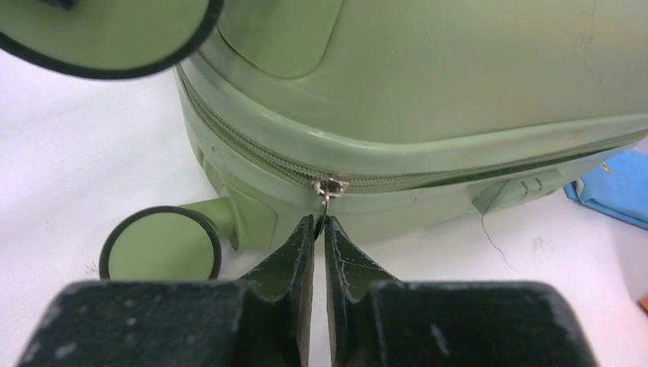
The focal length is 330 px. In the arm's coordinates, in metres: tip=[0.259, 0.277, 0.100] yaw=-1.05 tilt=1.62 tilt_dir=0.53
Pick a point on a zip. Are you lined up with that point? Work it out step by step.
Zip: at (293, 171)
Spot straight below the gripper: (318, 221)
Offset right in the image ≈ -0.018 m
Offset up in the image ≈ 0.005 m
Image right, in the arm's axes = (cos(yaw), sin(yaw)) = (cos(-1.05), sin(-1.05)) = (0.498, -0.867)
Image up, in the arm's axes = (-sin(yaw), cos(yaw)) = (0.867, 0.498)
Move = offset right × image right + offset up × image up = -0.018 × (0.498, -0.867) + 0.005 × (0.867, 0.498) = (-0.005, 0.018) m
New position = tip + move = (0.259, 0.277) + (-0.005, 0.018) = (0.254, 0.295) m
Length of the move = √((-0.005)² + 0.018²) = 0.019 m
Lined up (within 0.02 m)? 0.019 < 0.02, so yes
